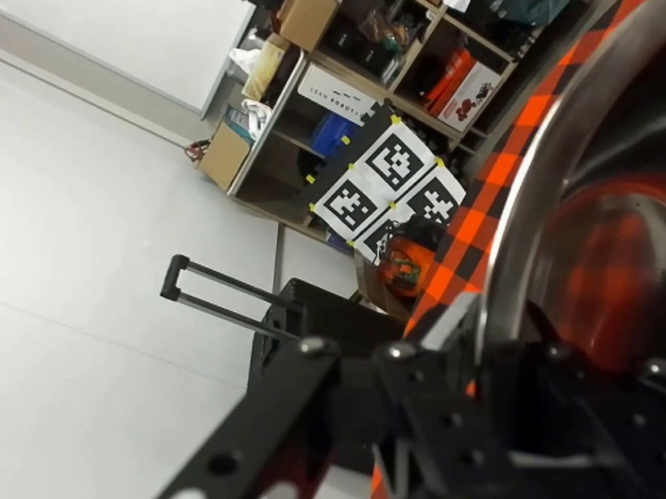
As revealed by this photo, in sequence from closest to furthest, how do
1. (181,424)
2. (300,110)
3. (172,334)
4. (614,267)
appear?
(614,267)
(181,424)
(172,334)
(300,110)

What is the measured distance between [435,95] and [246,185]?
1408 mm

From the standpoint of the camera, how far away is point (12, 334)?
2.05 meters

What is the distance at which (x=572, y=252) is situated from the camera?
18.7cm

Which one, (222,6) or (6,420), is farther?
(222,6)

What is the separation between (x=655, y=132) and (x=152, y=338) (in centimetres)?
237.2

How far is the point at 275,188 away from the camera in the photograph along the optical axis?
3920 mm

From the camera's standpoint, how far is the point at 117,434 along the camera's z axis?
6.425ft

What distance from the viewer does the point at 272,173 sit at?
386.1 centimetres

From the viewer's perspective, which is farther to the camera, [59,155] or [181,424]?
[59,155]

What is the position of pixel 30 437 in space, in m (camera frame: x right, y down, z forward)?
(-0.897, 0.563, 1.807)

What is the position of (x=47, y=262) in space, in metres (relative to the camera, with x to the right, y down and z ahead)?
(-1.127, 0.053, 2.410)

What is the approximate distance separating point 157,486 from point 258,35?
2.45 meters

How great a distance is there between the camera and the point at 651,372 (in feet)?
0.38

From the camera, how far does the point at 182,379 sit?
2.28 metres

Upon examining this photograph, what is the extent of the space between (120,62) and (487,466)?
393.6 centimetres

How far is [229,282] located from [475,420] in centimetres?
245.1

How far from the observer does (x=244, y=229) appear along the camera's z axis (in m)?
3.38

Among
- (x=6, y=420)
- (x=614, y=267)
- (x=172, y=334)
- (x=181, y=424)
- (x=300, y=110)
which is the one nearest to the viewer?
(x=614, y=267)

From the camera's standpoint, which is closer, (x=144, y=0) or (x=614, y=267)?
(x=614, y=267)

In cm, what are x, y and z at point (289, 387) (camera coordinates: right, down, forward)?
(-0.8, 2.7, 11.4)

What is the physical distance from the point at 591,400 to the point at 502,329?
3.4 centimetres

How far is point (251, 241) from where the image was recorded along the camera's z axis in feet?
10.86
